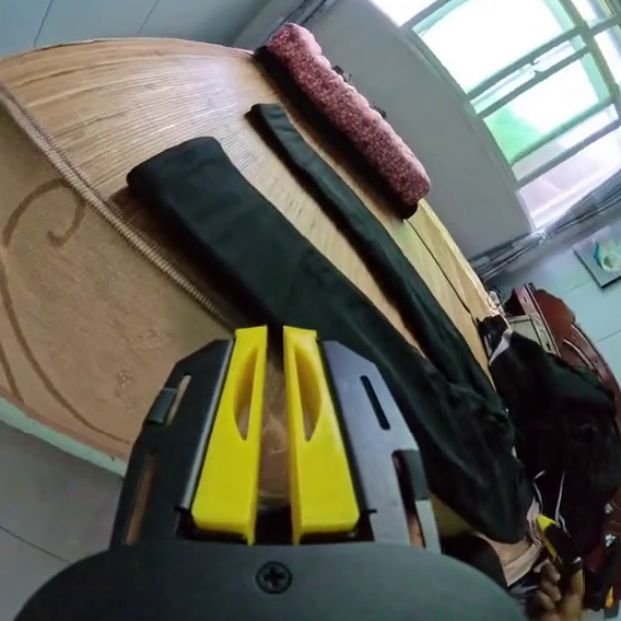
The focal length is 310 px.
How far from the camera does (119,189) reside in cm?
18.6

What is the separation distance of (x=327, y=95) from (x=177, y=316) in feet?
2.349

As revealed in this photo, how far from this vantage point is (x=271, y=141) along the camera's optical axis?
44.6 cm

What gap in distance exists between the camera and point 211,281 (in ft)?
0.729

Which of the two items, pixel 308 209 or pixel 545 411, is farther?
pixel 545 411

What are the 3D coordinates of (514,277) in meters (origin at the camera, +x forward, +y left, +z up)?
(2.664, -1.982, 0.352)

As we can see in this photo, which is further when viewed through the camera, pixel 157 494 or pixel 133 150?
pixel 133 150

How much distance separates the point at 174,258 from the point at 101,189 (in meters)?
0.073

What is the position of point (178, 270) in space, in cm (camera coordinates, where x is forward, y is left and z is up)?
(20.4, 9.2, 2.9)

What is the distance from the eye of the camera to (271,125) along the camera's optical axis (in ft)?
1.448

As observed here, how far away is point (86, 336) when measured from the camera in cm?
18.3

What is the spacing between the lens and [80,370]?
0.613 feet

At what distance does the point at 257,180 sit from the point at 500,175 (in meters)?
2.669

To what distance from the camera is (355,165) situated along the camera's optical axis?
0.780 m

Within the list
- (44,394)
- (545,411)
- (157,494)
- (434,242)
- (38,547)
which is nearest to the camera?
(157,494)

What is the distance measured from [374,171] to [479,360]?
68.2cm

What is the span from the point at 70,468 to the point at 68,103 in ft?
2.244

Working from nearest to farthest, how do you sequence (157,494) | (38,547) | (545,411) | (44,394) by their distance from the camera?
(157,494)
(44,394)
(38,547)
(545,411)

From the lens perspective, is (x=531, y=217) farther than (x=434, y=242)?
Yes

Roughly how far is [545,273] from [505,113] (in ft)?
4.789

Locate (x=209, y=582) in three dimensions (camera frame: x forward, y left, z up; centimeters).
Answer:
(3.9, 1.6, -4.8)

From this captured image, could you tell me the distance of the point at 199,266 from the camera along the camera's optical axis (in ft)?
0.720

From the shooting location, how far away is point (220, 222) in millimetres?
232
